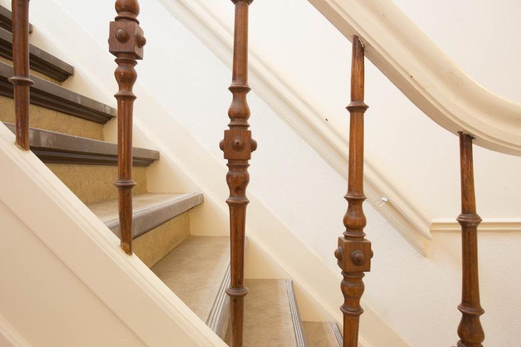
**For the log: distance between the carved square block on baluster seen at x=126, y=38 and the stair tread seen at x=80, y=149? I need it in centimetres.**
I get 56.7 centimetres.

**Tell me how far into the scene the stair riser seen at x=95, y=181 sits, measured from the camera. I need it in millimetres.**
Roughly 1369 millimetres.

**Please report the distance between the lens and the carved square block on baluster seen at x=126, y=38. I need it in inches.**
Its depth is about 30.8 inches.

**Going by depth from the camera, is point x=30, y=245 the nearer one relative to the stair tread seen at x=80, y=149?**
yes

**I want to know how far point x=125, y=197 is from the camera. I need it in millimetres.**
Roughly 812 millimetres.

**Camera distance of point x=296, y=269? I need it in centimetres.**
That's 177.1 centimetres.

